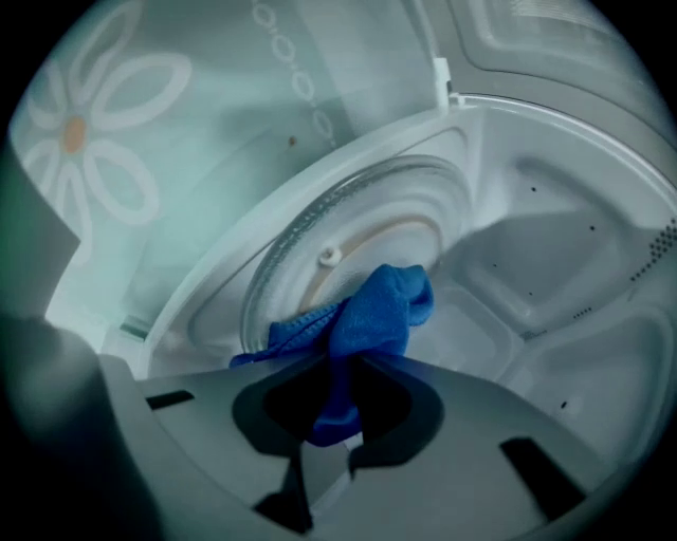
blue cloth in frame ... Yes.
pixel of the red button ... No red button visible.
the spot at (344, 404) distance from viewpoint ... 94 millimetres.
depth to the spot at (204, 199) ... 71 millimetres.
